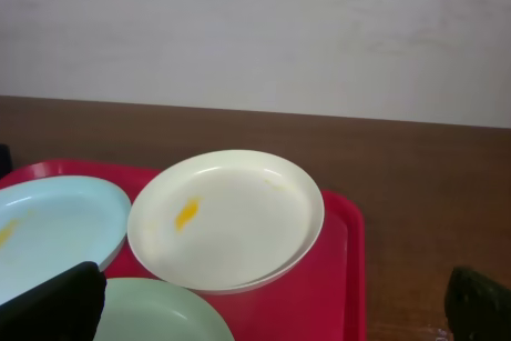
Which is closer to the end-of-arm tool, the white plate at [225, 219] or the red tray at [302, 313]?
The red tray
